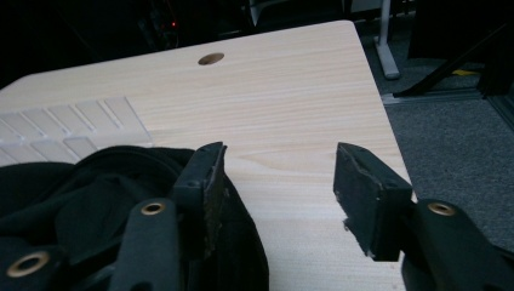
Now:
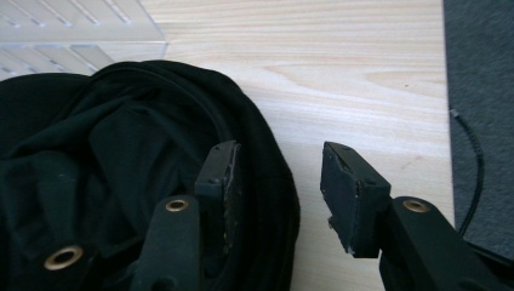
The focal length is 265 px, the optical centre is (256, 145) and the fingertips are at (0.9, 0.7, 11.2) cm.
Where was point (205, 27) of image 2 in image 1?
[189, 130]
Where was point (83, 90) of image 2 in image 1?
[64, 177]
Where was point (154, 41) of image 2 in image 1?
[142, 143]
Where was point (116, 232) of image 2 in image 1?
out of view
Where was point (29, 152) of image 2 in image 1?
out of view
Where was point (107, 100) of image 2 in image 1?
[85, 184]
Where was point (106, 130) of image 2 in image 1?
[75, 203]
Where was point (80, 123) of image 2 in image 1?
[51, 205]
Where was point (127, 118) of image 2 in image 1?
[100, 188]
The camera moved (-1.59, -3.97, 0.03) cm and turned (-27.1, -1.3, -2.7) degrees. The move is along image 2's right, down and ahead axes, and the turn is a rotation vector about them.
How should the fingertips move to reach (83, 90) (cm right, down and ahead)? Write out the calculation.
In image 1: (64, 177)
Lens distortion: small
With the camera's turn undone = (64, 177) rotated by (27.1, 1.3, 2.7) degrees = (63, 38)
Parallax in y = 38 - 90 = -52 px
Pixels from centre = 38 - 145 = -107 px
Depth = (focal length * move down - pixels from centre * move ahead) / parallax = (265 * (-3.97) - (-107) * 0.03) / (-52) = (-1052.05 - (-3.21)) / (-52) = -1048.84 / (-52) = 20.2 cm
Right of the camera: about -13.4 cm
Down from the camera: about -4.2 cm
Offset = (right, down, depth) - fingertips = (-13.4, -4.2, 20.2) - (0.9, 0.7, 11.2) = (-14.3, -4.9, 9.0) cm
Between the fingers? no
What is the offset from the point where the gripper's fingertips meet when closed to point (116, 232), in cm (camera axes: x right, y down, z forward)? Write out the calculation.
In image 1: out of view, so can't triangulate
Estimated depth: about 17.2 cm
Right of the camera = (x - centre x) * depth / focal length = (116 - 256) * 17.2 / 265 = -9.1 cm
Down from the camera = (y - centre y) * depth / focal length = (232 - 145) * 17.2 / 265 = 5.6 cm
Offset = (right, down, depth) - fingertips = (-9.1, 5.6, 17.2) - (0.9, 0.7, 11.2) = (-10.0, 4.9, 6.0) cm
Between the fingers? no
